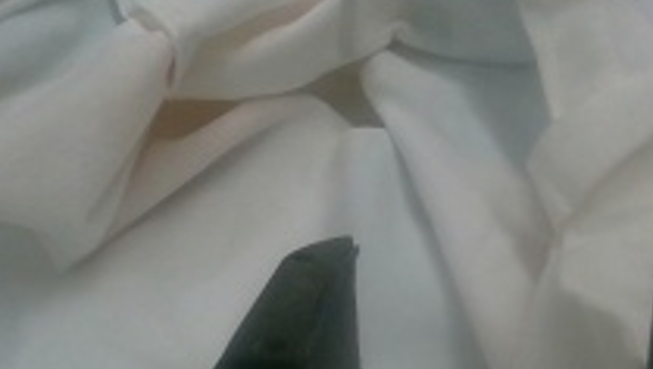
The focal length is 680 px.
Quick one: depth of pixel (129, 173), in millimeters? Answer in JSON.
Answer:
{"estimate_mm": 234}
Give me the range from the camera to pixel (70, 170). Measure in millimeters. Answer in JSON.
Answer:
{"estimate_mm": 213}
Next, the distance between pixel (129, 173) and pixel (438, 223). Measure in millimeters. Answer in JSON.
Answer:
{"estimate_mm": 101}
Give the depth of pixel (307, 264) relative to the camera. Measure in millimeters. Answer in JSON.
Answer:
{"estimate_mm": 94}
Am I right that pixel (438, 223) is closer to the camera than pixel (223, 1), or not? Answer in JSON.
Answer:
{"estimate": true}
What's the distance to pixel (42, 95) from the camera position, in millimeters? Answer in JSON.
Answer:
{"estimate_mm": 224}
